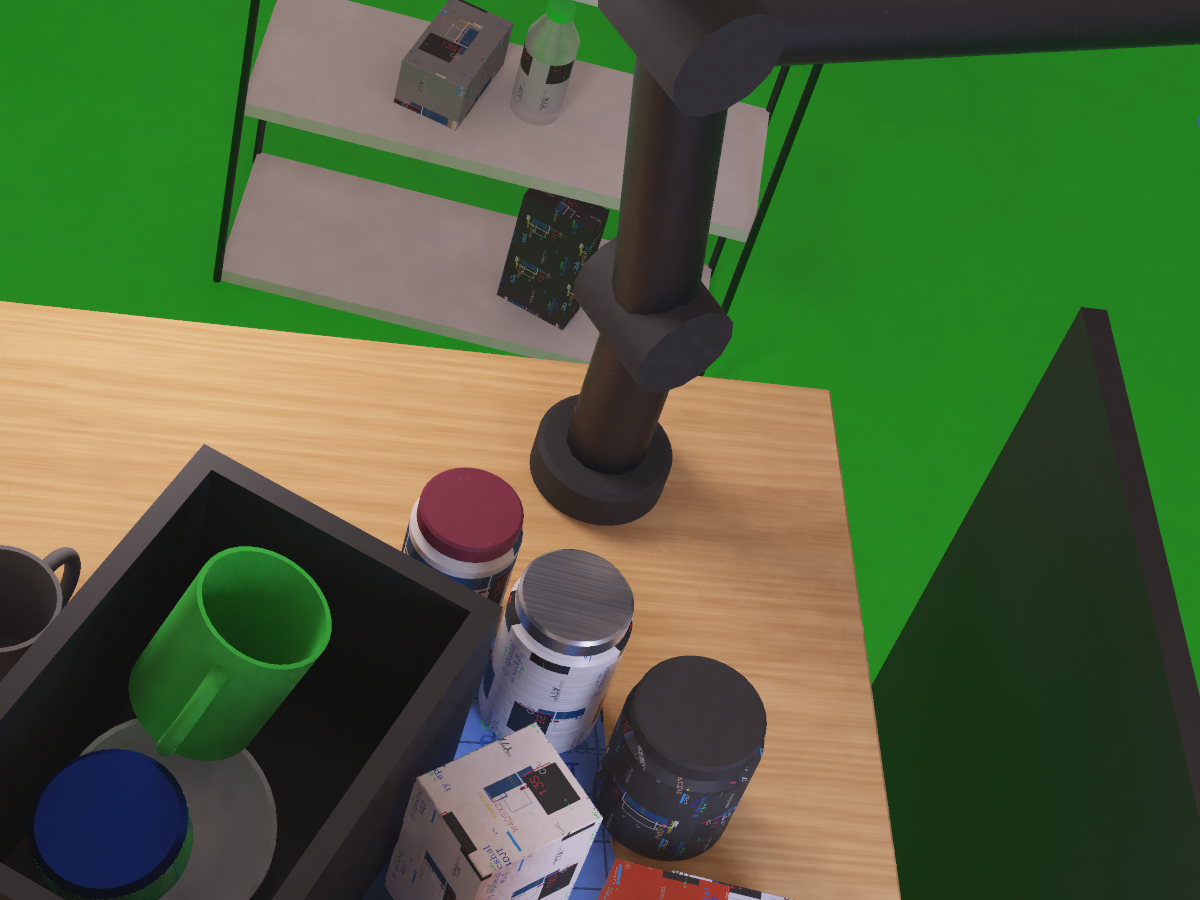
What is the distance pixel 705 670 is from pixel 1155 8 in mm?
481

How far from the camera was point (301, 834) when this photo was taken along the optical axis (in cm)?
143.4

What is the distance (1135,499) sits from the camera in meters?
1.61

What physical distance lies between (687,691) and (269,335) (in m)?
0.44

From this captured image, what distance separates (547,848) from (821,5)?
0.49 metres

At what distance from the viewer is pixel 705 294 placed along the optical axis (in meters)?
1.51

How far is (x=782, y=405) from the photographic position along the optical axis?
1.74 m

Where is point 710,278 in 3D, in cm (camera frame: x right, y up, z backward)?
(13.5, 21.0, -292.7)

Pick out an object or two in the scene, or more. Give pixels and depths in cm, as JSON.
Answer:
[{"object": "can", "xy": [111, 828], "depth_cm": 127.3}, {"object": "mug", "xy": [214, 679], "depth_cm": 127.0}]

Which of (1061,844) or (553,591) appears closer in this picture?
(553,591)

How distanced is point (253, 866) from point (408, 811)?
9.2cm

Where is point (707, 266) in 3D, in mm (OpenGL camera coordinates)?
(131, 224, -2914)

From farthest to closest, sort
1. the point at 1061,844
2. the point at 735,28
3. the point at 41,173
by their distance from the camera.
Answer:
the point at 41,173, the point at 1061,844, the point at 735,28

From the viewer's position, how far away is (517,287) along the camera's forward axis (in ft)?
9.13

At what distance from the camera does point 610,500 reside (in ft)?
5.28

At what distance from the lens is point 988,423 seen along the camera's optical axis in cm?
287.6

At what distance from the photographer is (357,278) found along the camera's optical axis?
2.78m

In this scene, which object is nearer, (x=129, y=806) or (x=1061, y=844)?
(x=129, y=806)
